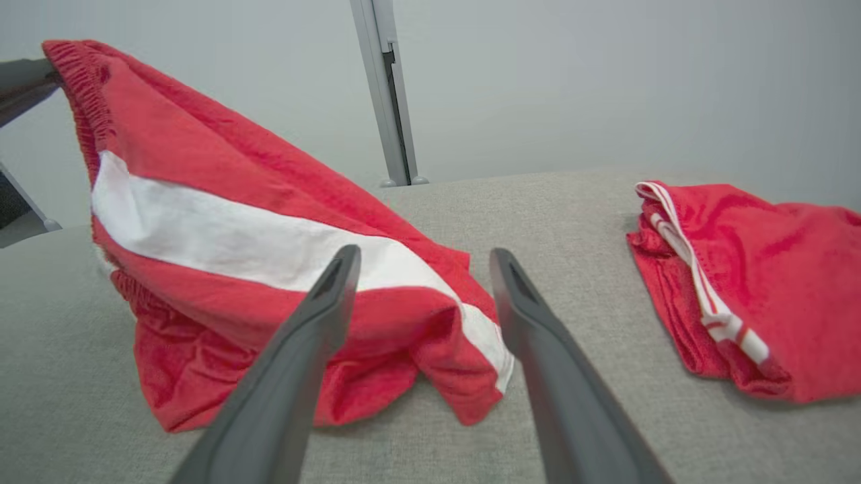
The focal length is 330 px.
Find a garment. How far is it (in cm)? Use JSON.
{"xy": [255, 221], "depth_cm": 16.3}
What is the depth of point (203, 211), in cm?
15.9
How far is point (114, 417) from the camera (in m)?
0.19
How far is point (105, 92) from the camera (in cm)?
16.8
